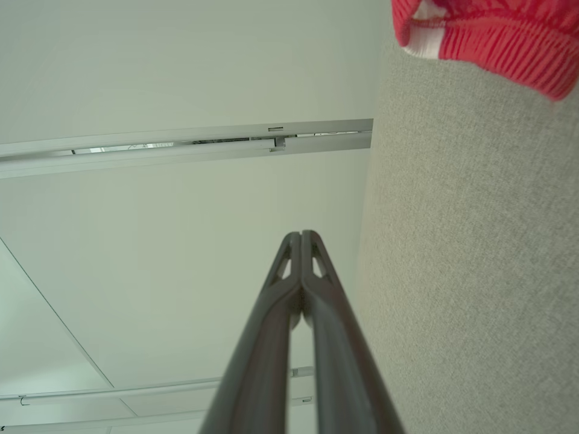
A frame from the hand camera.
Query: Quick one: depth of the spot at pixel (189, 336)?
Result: 42.5in.
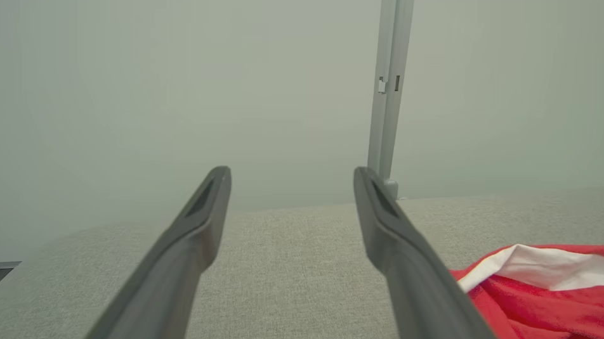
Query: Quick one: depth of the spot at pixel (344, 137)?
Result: 28.0in.
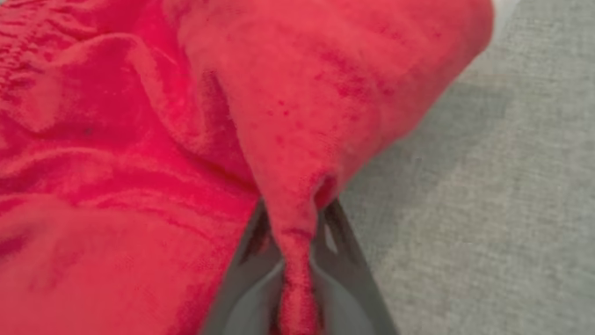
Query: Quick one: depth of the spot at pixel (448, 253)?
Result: 4.5in.
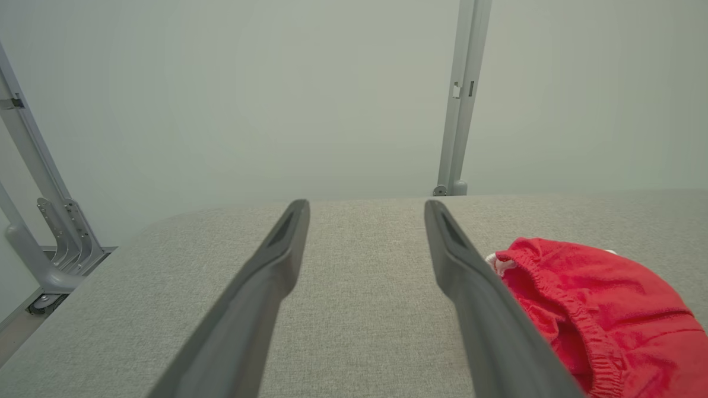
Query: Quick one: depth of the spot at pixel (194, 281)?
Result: 12.3in.
